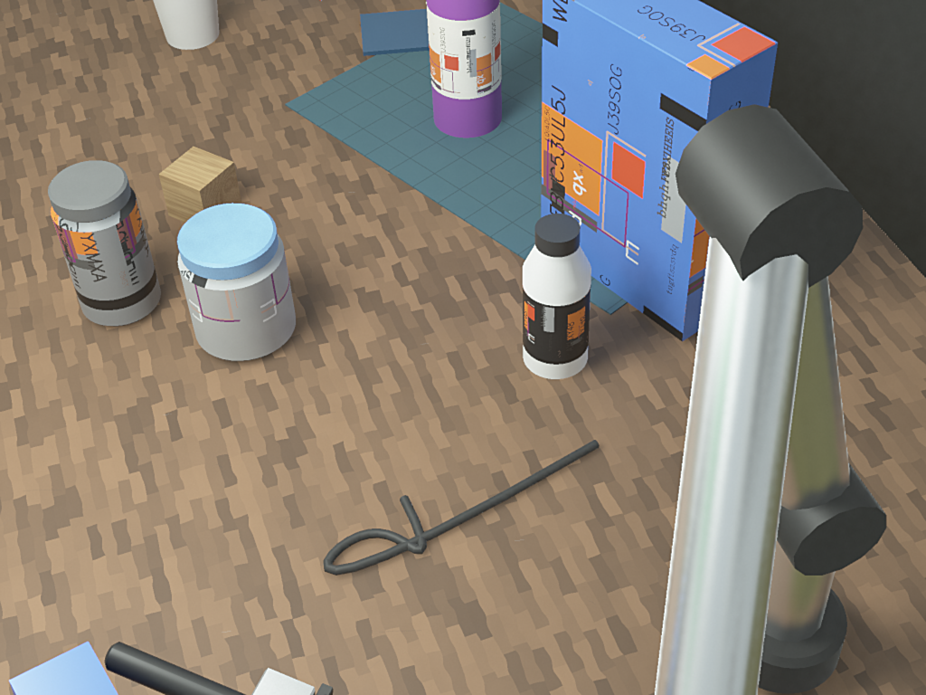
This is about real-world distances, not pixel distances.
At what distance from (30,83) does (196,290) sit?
0.432m

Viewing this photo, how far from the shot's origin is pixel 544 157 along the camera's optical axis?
1008 mm

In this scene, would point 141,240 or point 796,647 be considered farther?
point 141,240

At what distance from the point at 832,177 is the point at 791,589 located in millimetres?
292

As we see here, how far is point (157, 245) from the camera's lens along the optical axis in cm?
108.2

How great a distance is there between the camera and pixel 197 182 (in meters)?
1.069

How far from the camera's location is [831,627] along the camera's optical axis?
769mm

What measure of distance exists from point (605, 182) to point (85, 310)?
1.301ft

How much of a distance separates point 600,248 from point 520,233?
0.089 metres

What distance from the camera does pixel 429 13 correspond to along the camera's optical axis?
3.615 ft

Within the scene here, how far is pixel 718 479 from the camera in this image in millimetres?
531

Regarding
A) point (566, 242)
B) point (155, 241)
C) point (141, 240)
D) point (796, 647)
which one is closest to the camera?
point (796, 647)

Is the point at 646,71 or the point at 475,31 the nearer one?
the point at 646,71

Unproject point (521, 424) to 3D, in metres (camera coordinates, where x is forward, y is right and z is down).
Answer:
(0.933, 0.040, 0.053)

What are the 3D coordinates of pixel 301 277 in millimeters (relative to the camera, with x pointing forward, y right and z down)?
(1049, -125, -54)

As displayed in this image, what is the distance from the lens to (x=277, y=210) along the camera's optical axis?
3.636 ft

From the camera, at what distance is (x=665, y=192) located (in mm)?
912
